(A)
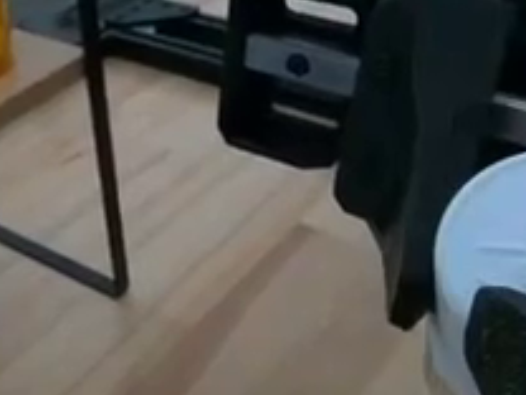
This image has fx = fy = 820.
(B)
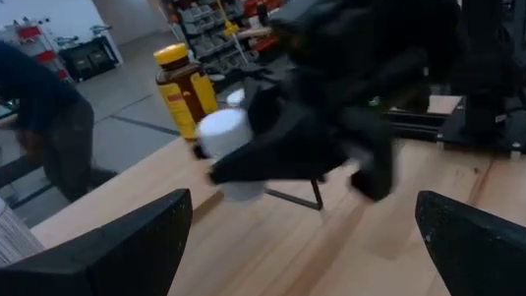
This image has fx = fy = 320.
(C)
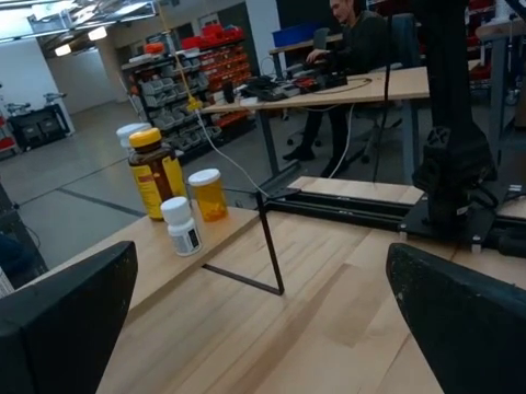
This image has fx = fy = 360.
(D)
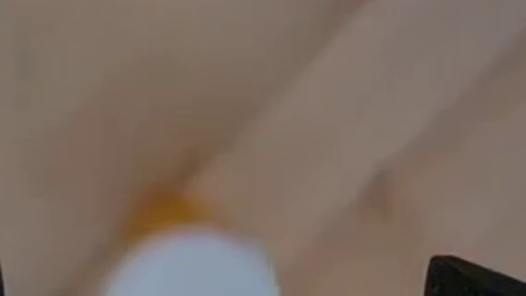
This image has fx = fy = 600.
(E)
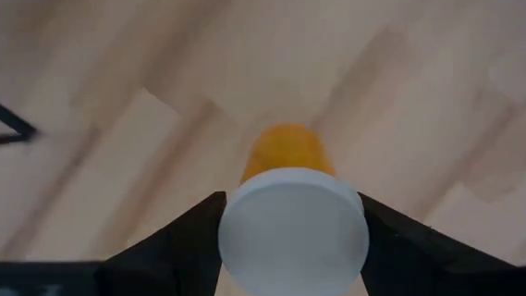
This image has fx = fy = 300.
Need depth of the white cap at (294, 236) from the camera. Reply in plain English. It's roughly 8.7 cm from the lens.
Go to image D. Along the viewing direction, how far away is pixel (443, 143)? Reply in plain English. About 23.5 cm from the camera.
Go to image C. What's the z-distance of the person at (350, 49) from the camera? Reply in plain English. Roughly 283.5 cm.
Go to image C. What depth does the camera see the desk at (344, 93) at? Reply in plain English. I'd estimate 229.2 cm.
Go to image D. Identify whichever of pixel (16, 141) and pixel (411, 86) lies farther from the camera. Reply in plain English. Pixel (411, 86) sits farther back.
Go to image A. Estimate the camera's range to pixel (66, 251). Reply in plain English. Looks like 48.8 cm.
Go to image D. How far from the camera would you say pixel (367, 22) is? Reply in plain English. Approximately 22.0 cm.
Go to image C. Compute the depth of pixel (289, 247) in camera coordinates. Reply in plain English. About 68.8 cm from the camera.
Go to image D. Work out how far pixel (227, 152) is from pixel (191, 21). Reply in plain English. That's roughly 4.7 cm.
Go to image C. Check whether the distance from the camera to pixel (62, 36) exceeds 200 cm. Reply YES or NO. YES
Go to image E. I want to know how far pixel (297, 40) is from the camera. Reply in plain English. 24.9 cm.
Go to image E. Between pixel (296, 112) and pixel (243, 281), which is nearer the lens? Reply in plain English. The closer one is pixel (243, 281).
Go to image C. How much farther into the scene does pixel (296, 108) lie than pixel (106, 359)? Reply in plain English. 230.9 cm more distance.
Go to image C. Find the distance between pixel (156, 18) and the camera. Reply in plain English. About 530.9 cm.
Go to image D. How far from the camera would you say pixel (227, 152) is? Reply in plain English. I'd estimate 21.5 cm.
